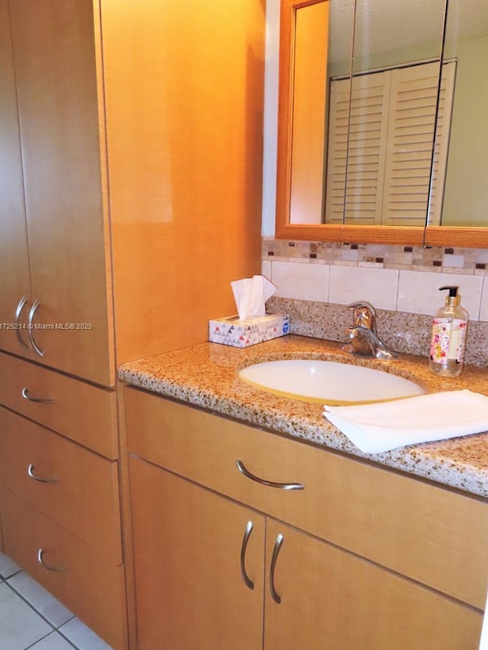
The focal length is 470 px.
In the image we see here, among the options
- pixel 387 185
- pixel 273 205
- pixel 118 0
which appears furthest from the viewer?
pixel 273 205

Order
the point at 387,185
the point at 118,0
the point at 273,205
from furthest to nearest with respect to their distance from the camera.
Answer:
the point at 273,205 → the point at 387,185 → the point at 118,0

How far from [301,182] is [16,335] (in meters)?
0.92

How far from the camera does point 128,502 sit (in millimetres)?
1197

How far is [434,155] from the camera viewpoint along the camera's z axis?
109cm

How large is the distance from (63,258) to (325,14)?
3.01 feet

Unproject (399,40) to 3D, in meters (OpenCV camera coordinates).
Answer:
(0.37, -0.68, 1.13)

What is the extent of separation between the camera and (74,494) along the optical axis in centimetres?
128

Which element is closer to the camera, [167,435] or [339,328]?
[167,435]

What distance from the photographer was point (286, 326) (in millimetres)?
1447

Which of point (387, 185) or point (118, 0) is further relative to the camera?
point (387, 185)

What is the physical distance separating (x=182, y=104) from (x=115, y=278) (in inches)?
18.6

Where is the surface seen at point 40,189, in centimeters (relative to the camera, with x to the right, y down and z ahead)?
(-51, -34, 118)

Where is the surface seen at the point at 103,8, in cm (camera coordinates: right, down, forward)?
(-29, -65, 97)

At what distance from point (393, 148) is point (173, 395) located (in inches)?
31.3

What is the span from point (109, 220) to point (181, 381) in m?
0.39

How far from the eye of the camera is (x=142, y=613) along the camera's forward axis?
124 cm

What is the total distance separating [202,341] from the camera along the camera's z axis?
134 centimetres

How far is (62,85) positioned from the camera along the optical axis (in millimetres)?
1063

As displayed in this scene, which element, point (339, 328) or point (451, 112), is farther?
point (339, 328)

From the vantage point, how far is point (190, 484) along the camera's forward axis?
1.04 m

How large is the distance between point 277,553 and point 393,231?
77 centimetres

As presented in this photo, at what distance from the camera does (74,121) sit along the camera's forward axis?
1.05 meters
